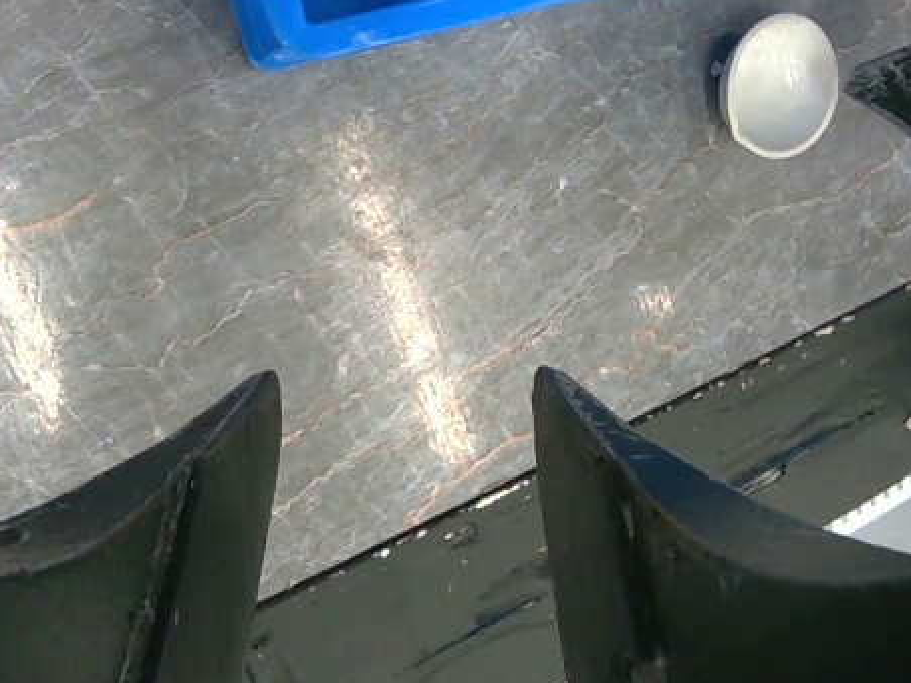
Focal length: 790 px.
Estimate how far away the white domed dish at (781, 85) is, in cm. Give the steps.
Real size ≈ 6.5 cm
Edge pixels: (779, 15), (779, 158)
Apparent size = 158 - 15 = 143 px
Depth = focal length × real size / apparent size = 790 × 6.5 / 143 = 35.9 cm
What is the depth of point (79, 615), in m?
0.060
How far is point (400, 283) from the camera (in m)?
0.337
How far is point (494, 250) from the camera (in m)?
0.350
